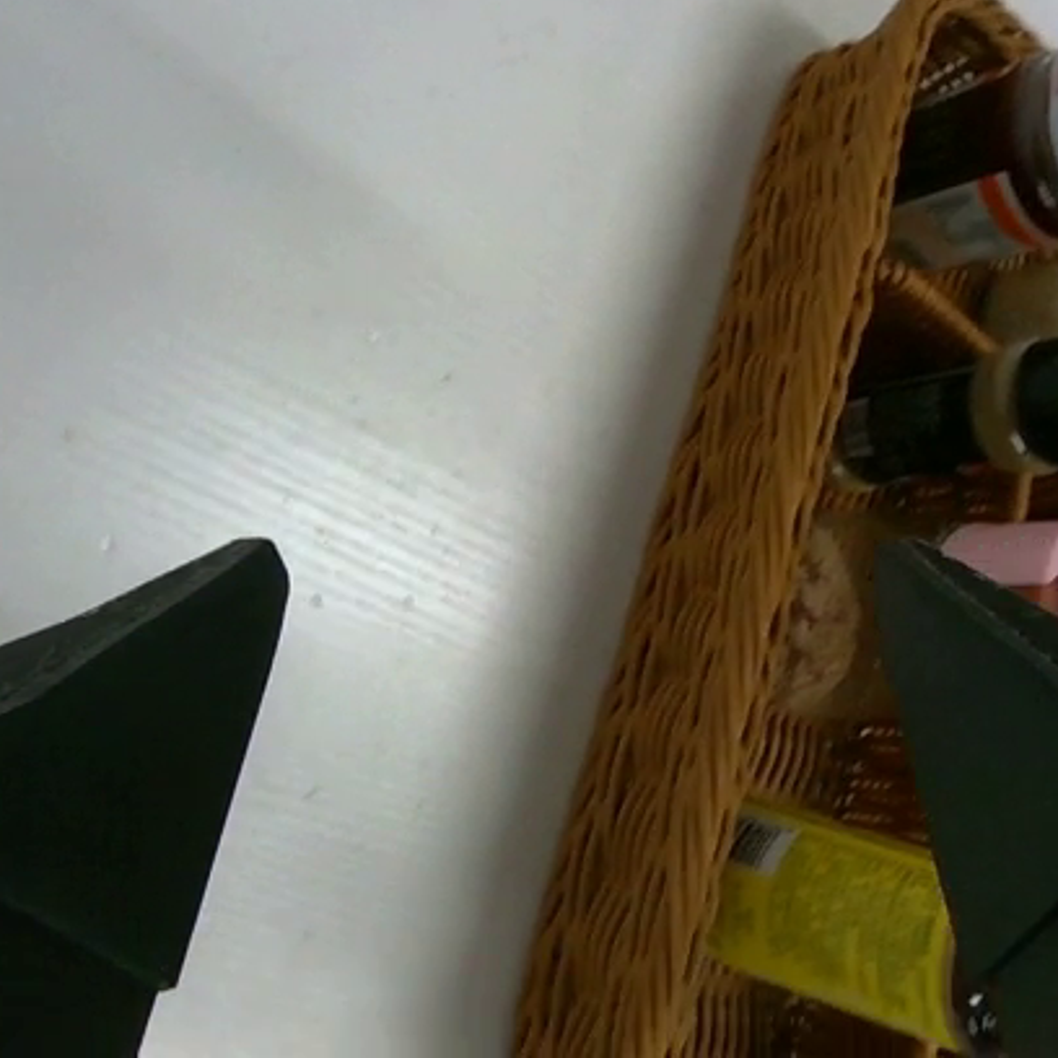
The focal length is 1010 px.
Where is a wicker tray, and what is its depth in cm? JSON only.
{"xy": [691, 740], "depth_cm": 25.2}
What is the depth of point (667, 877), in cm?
23.6
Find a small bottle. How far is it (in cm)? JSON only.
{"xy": [1035, 156], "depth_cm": 30.6}
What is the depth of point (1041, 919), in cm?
9.4
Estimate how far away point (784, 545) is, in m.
0.258
